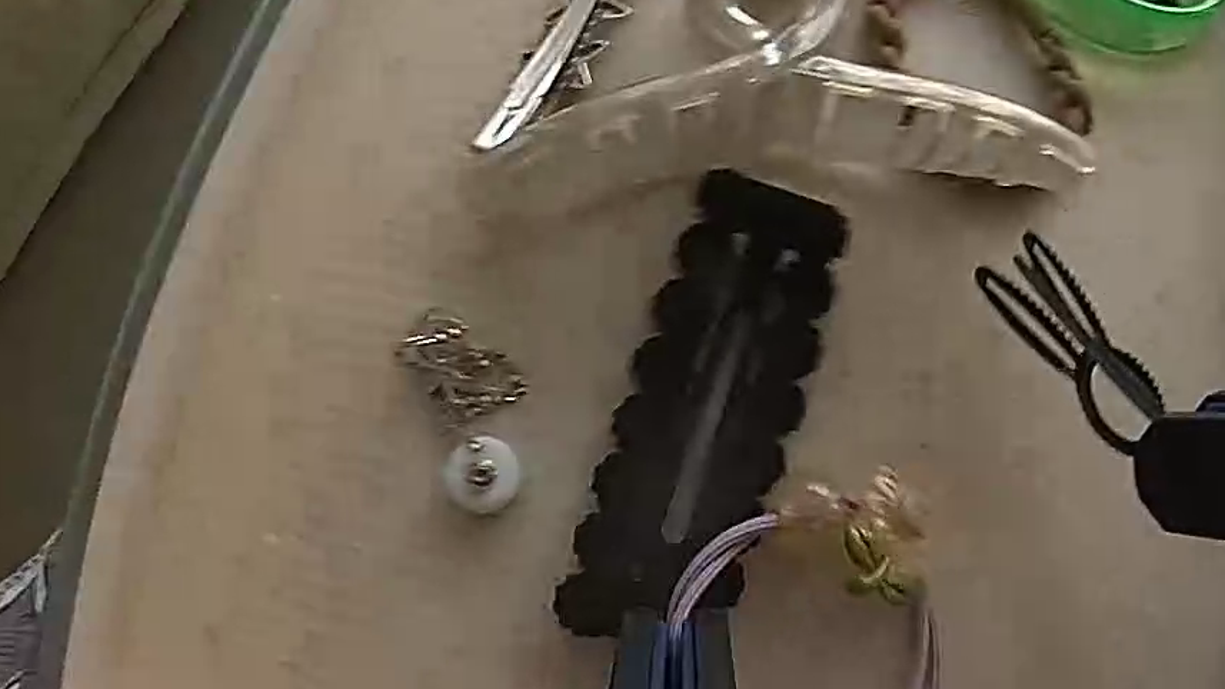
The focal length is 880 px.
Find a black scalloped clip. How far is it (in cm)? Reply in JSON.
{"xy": [721, 372], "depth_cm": 14.7}
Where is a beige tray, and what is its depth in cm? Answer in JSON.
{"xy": [308, 656], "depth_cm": 13.9}
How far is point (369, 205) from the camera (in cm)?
15.3
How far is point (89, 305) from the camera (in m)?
0.43
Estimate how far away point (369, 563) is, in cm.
14.2
